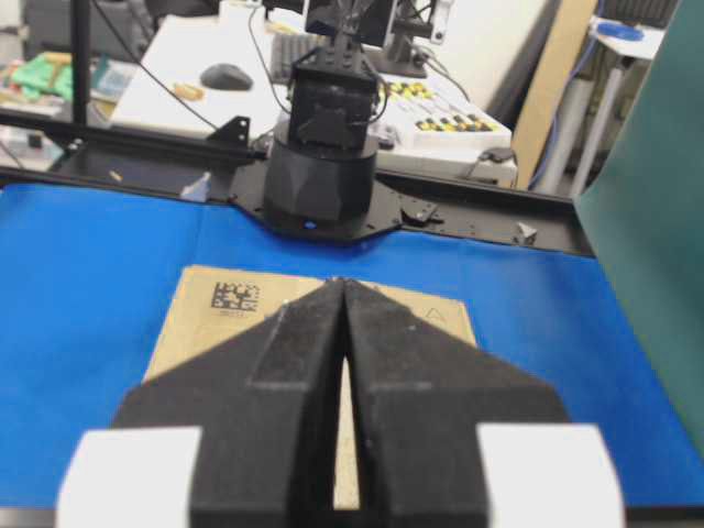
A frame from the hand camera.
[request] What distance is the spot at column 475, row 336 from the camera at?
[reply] 68.3 cm
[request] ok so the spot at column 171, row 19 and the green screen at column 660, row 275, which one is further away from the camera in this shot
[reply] The spot at column 171, row 19
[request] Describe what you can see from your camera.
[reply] Dark gripper fingers with white parts at their sides reach over a tan, flat cardboard-like piece lying on a blue surface. Behind it is a black robot base mounted on a dark rail, and beyond that a cluttered white desk with a computer mouse and a keyboard. A greenish panel stands along the right side.
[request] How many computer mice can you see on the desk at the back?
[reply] One
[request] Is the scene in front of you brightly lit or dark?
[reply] Fairly brightly lit
